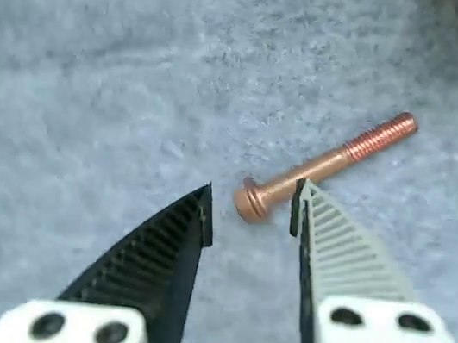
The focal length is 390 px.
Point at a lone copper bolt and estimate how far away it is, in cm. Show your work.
Position in the image: (325, 164)
Endpoints: (237, 209), (405, 112)
Span in pixels = √((405 - 237)² + (209 - 112)²) = 194 px
Physical span ≈ 7.2 cm
Depth = focal length × physical span / span in pixels = 390 × 7.2 / 194 = 14.5 cm
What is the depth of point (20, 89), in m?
0.152
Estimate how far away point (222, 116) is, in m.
0.149
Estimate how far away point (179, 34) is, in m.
0.142
